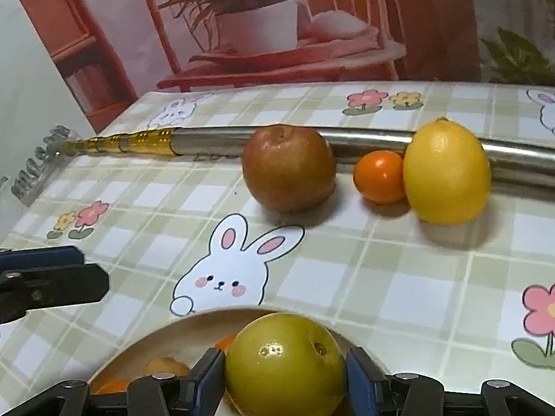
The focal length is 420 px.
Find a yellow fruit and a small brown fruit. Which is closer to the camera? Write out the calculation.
Yellow fruit: at (446, 162), depth ≈ 22.5 cm
Small brown fruit: at (287, 162), depth ≈ 27.7 cm
Comparison: 22.5 < 27.7
Closer to the camera: yellow fruit
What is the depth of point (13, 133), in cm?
117.3
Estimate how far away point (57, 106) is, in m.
1.045
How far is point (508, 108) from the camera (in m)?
0.327
